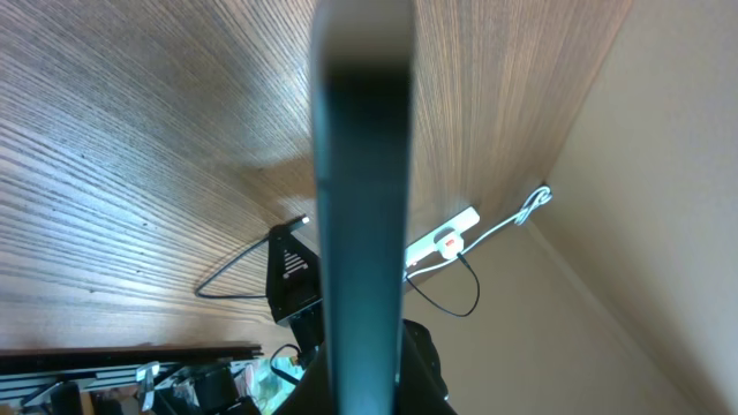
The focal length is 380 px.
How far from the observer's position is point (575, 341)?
965 mm

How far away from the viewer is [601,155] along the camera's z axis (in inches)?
25.34

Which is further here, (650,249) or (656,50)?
(650,249)

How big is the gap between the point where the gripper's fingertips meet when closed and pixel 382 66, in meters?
0.074

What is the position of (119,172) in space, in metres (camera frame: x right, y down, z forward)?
(-0.167, -0.024, 0.248)

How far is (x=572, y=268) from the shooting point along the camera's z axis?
101.9 cm

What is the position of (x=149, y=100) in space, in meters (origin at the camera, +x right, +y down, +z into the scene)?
(-0.130, -0.064, 0.219)

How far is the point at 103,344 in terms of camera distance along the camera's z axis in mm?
423

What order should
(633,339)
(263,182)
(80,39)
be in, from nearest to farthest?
(80,39)
(263,182)
(633,339)

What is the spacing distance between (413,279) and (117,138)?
852 mm

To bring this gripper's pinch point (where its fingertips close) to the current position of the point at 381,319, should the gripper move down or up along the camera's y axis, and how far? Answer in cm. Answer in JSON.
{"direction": "up", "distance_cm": 1.8}

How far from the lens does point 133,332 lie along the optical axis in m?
0.437

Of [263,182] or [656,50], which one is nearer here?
[263,182]

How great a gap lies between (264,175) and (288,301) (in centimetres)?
11.9

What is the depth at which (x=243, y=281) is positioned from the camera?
0.478 meters

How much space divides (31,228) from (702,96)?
644 mm

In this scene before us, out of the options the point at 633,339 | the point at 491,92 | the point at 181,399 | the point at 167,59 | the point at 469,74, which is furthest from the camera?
the point at 633,339

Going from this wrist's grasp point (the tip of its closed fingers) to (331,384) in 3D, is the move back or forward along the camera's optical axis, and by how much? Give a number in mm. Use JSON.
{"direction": "back", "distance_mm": 34}

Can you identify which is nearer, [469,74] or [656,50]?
[469,74]

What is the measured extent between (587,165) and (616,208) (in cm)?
9.7

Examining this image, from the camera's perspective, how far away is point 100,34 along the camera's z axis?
0.179 m

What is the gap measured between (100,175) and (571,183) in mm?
812

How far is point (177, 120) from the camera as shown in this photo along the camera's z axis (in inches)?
9.42

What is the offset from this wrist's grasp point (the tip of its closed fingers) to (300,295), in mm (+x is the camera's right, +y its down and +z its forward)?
(-65, 49, 259)

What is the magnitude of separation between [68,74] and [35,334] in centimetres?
29.0

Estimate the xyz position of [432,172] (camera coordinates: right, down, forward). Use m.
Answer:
(0.086, -0.050, 0.512)

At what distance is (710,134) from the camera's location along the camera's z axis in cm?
43.9
